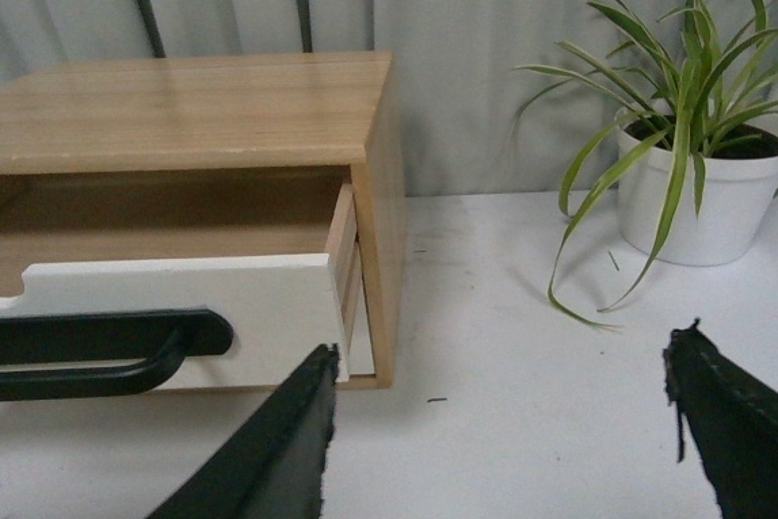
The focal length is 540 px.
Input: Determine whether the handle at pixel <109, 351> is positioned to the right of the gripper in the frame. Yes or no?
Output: No.
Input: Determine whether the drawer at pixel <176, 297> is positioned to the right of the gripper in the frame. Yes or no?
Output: No.
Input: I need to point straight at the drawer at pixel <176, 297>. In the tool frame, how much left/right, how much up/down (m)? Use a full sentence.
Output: To center the drawer at pixel <176, 297> on the tool axis, the gripper moves 0.133m to the left and 0.089m down.
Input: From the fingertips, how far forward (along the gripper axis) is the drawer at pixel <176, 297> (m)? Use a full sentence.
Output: The remaining forward travel before the fingers are even with the drawer at pixel <176, 297> is 0.131m.
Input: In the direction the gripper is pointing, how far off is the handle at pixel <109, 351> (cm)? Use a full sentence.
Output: The gripper's remaining advance to be level with the handle at pixel <109, 351> is 12.5cm.
